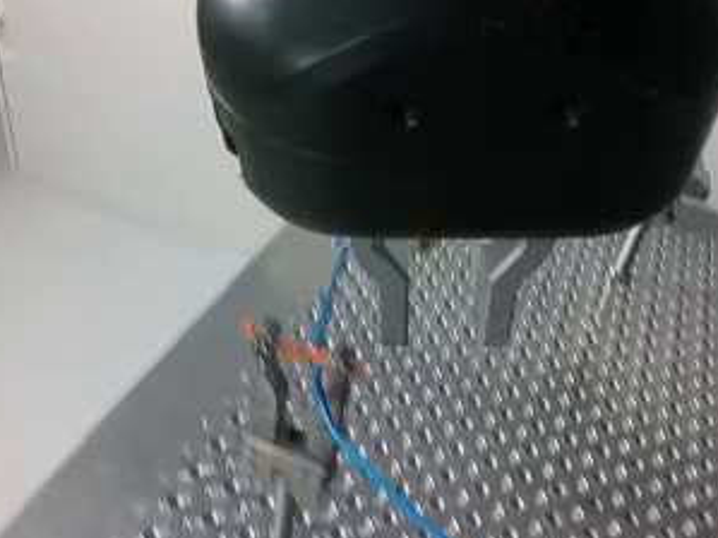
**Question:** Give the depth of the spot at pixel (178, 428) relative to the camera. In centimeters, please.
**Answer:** Roughly 40 centimeters.

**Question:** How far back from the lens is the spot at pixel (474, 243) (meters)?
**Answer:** Roughly 0.58 meters.

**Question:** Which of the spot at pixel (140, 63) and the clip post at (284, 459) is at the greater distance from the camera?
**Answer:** The spot at pixel (140, 63).

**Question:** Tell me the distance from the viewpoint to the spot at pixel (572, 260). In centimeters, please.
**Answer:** Roughly 58 centimeters.

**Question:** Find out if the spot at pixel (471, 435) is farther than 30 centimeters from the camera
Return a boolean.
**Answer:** True

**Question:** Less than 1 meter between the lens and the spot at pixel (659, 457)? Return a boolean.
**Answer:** True

